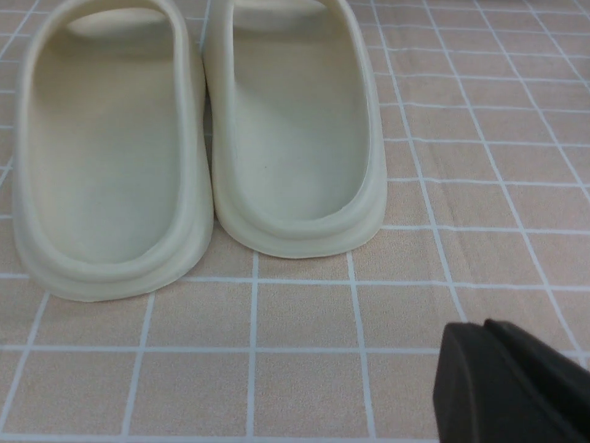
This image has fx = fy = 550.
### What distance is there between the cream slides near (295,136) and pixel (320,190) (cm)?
4.7 cm

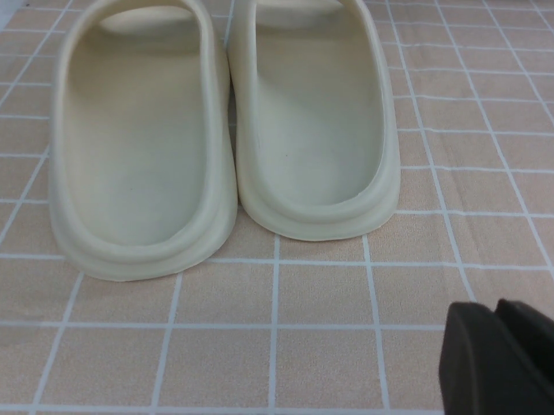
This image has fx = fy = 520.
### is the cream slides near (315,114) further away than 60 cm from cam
no

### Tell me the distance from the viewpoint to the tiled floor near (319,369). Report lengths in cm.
23.6 cm

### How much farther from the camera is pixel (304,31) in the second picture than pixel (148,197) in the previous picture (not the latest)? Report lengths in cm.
9.4 cm

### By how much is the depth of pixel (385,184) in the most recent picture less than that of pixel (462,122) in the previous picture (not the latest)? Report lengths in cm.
10.9 cm

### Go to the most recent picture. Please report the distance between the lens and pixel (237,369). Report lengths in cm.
23.7 cm

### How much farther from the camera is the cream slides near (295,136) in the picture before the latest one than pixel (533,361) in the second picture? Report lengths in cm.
24.4 cm

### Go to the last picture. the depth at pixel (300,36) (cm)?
38.7 cm

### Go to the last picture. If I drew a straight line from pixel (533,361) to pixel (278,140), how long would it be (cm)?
24.5 cm

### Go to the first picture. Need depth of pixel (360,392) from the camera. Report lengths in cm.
23.9 cm

